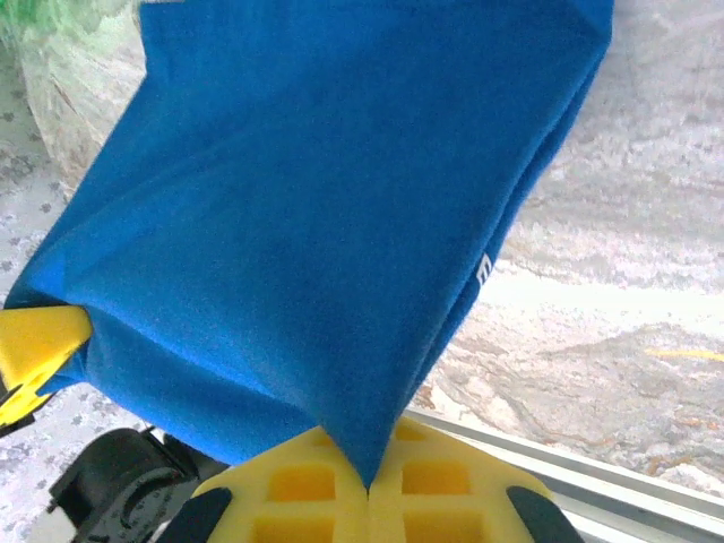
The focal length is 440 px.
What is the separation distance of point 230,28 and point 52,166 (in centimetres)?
49.1

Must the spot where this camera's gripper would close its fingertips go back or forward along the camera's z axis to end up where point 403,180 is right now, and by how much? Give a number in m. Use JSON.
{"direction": "forward", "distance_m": 0.056}

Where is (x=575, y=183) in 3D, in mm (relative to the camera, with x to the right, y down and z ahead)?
(82, -34, 170)

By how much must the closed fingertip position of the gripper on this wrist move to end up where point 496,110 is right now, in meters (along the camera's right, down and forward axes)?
(0.044, -0.091, 0.057)

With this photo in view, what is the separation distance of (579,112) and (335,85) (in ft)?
0.315

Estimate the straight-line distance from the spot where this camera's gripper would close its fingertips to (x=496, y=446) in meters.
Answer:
0.179

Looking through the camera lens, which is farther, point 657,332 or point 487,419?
point 487,419

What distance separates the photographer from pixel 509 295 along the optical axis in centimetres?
20.6

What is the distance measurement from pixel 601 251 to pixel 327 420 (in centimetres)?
13.7

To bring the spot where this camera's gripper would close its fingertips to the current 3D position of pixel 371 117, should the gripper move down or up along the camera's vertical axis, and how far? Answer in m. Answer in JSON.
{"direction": "up", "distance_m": 0.095}

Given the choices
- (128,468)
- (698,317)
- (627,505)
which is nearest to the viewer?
(698,317)

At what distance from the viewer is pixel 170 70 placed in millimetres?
247

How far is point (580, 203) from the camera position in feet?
0.563

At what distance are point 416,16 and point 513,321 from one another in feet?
0.455

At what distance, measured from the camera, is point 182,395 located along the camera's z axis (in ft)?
0.521

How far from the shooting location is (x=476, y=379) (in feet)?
0.775

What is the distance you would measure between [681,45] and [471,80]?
0.064 meters

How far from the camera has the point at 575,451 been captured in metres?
0.213

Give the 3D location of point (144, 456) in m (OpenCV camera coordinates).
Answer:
(-0.180, 0.151, 0.359)

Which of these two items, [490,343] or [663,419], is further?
[490,343]

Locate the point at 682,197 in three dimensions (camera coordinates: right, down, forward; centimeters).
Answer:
(10.9, -2.6, 15.0)

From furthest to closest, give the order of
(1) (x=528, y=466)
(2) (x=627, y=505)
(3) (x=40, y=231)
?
(3) (x=40, y=231) → (1) (x=528, y=466) → (2) (x=627, y=505)

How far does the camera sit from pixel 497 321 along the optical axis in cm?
21.5

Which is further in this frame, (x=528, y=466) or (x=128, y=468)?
(x=128, y=468)

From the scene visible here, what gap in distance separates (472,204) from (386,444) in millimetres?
82

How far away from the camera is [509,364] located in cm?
22.0

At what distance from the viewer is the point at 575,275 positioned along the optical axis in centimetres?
18.3
